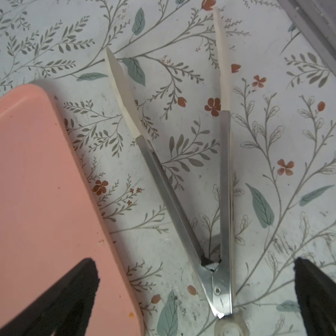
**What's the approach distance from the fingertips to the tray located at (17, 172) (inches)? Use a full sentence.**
Along the tool axis, the tray located at (17, 172) sits beyond the tool tip by 4.6 in.

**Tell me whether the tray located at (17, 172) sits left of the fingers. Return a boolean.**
true

